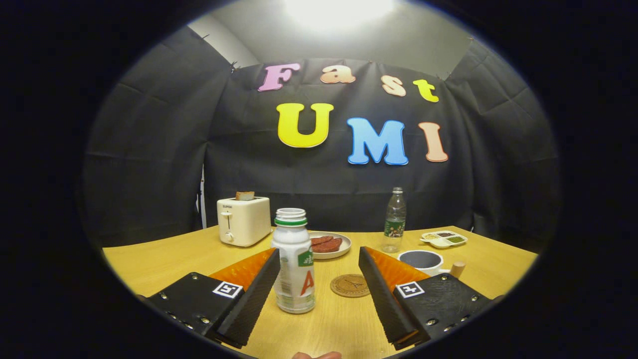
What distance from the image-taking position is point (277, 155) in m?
0.814

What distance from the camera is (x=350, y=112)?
841 millimetres

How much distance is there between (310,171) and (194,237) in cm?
62.4

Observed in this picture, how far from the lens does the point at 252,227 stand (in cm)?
43.4

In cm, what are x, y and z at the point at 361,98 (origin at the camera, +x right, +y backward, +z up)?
(22.7, -84.8, 61.0)

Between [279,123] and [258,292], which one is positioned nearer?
[258,292]

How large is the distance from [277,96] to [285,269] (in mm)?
1028

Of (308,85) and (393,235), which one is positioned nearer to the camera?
(393,235)

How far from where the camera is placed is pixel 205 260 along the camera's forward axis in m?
0.267

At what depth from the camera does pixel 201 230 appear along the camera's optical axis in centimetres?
49.9

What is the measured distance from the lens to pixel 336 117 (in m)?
0.838

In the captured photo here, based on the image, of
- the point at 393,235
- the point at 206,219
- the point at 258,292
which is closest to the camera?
the point at 258,292

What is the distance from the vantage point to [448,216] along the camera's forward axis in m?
0.790

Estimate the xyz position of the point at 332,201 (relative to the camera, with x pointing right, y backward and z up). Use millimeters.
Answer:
(43, -803, -88)

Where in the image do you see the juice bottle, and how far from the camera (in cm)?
(295, 264), 15.3 cm

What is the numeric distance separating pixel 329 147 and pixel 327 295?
0.751m

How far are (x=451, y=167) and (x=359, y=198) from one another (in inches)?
25.98

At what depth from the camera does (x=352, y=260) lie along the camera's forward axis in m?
0.355
